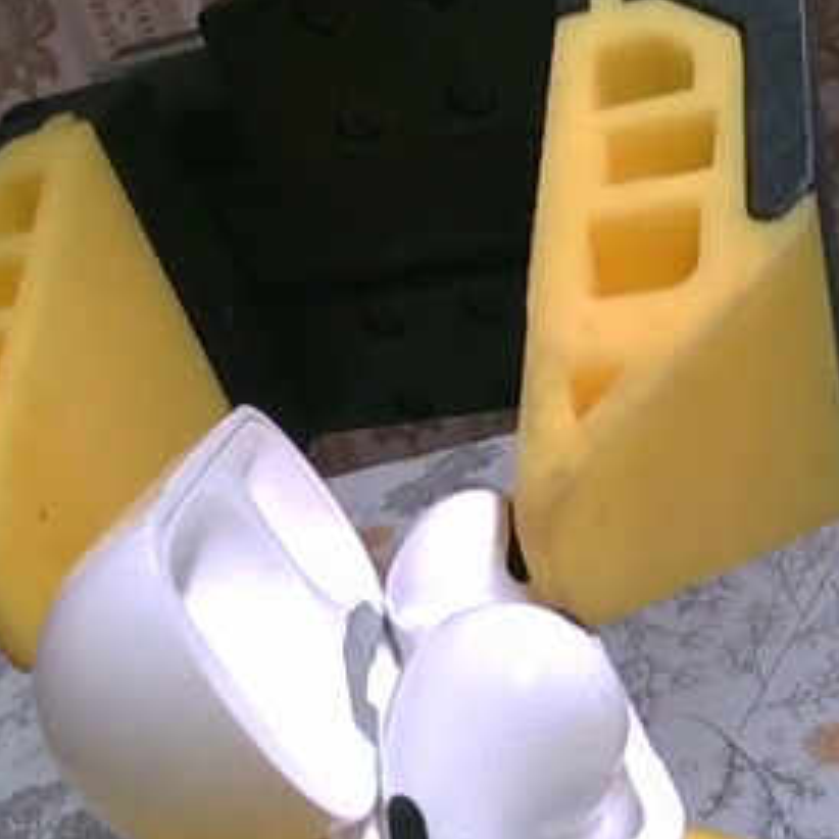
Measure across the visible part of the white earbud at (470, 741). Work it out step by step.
Actual size ≈ 1.4 cm
Endpoints: (383, 748), (627, 730)
Apparent size = √((627 - 383)² + (748 - 730)²) = 245 px
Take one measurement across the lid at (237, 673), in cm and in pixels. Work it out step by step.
Actual size ≈ 2.1 cm
Endpoints: (106, 536), (368, 810)
Apparent size = √((368 - 106)² + (810 - 536)²) = 379 px
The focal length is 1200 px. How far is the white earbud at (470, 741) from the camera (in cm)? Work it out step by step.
Depth = focal length · actual size / apparent size = 1200 · 1.4 / 245 = 6.9 cm
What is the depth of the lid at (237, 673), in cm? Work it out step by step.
Depth = focal length · actual size / apparent size = 1200 · 2.1 / 379 = 6.6 cm
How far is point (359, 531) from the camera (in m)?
0.63
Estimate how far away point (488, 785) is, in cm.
6.7
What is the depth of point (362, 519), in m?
0.64
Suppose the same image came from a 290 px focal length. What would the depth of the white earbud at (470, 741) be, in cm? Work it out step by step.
Depth = focal length · actual size / apparent size = 290 · 1.4 / 245 = 1.7 cm
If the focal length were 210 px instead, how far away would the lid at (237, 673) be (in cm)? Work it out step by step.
Depth = focal length · actual size / apparent size = 210 · 2.1 / 379 = 1.2 cm
